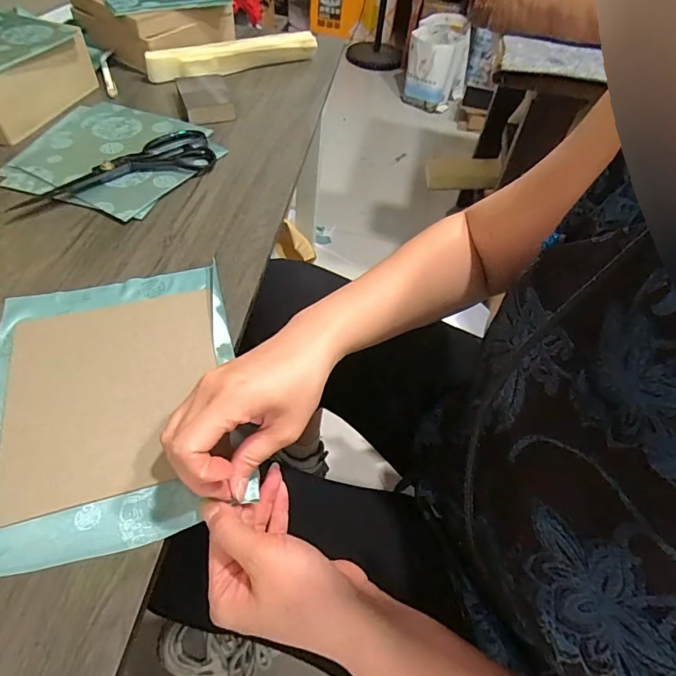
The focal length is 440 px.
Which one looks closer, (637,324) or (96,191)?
(637,324)

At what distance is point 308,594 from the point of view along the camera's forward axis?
24.7cm

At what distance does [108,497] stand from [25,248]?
0.297m

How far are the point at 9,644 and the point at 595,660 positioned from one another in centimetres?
31.9

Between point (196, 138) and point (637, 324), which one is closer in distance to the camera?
point (637, 324)

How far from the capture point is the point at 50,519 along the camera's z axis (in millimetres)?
292

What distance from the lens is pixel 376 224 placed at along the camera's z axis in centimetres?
159.7

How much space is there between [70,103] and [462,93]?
2243mm

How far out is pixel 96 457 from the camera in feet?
1.048

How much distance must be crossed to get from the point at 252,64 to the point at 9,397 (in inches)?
25.47

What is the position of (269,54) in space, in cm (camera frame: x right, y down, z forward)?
(-11.7, -47.8, 72.6)

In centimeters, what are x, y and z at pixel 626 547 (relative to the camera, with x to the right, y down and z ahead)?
(13.2, 9.6, 21.0)

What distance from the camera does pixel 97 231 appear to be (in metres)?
0.464

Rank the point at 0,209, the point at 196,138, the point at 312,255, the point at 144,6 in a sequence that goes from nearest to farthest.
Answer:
1. the point at 0,209
2. the point at 196,138
3. the point at 144,6
4. the point at 312,255

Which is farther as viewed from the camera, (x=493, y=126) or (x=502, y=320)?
(x=493, y=126)

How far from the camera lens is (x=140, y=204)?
1.610ft

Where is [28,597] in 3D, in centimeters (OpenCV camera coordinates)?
(-19.3, 16.1, 26.7)

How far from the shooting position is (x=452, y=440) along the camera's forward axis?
42.5 centimetres

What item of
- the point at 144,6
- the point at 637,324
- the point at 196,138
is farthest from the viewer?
the point at 144,6

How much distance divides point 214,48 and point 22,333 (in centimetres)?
54.9

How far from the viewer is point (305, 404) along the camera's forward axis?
297 mm

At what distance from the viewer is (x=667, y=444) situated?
19.5cm

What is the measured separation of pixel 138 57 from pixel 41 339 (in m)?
0.553
